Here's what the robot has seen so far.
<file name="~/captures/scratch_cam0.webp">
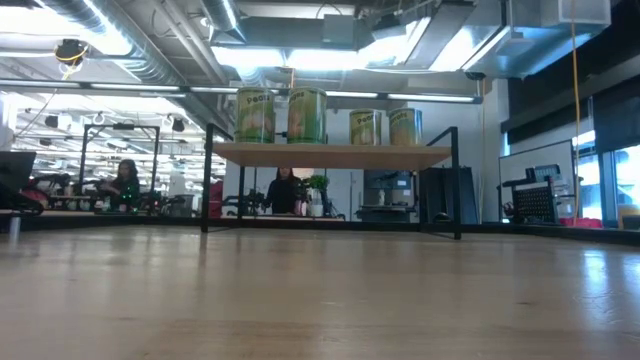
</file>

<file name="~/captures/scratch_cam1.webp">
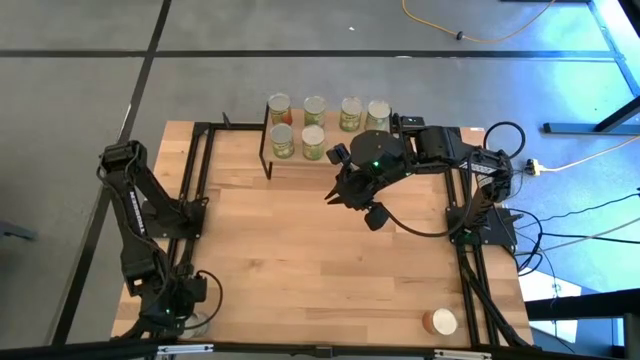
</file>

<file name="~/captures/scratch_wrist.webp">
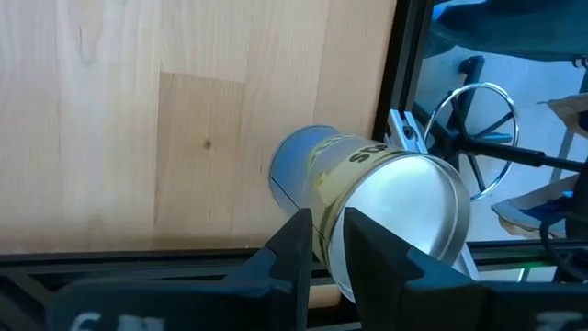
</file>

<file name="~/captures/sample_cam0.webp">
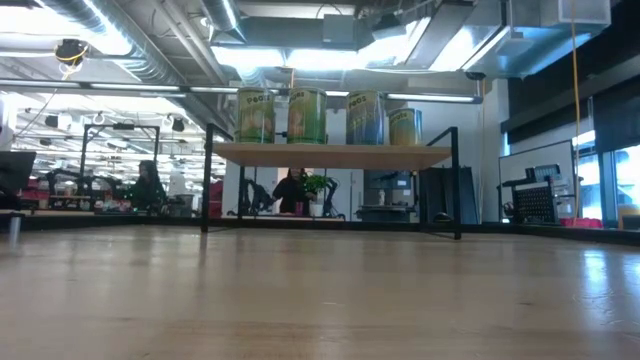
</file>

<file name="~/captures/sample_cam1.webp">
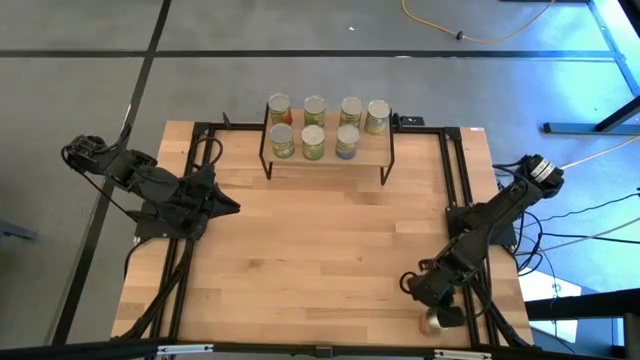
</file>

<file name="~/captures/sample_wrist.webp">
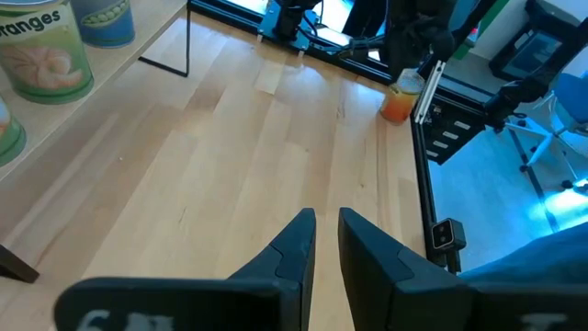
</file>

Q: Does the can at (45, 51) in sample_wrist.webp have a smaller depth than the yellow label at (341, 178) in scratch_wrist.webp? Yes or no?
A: no
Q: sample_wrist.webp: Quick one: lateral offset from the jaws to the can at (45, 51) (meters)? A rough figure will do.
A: left 0.22 metres
